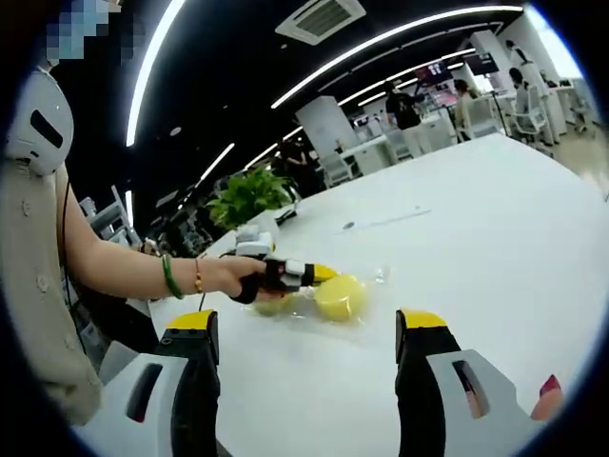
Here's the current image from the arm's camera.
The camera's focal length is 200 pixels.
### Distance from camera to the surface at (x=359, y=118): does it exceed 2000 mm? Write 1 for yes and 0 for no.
1

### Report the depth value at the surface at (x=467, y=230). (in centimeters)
27.4

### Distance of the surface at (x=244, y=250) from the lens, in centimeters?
34.4

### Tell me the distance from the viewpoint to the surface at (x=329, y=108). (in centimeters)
521.8

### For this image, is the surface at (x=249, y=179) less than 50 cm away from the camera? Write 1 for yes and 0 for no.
0

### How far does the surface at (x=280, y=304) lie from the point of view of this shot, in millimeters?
388

